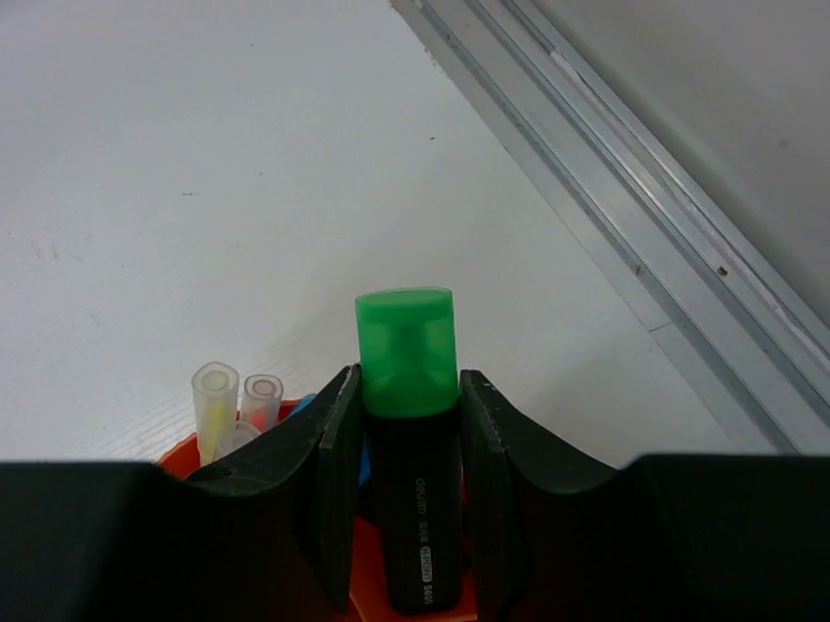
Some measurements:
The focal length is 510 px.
<question>Is the green highlighter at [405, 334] inside 4cm of the manipulator's finger tips? (yes/no)</question>
<answer>yes</answer>
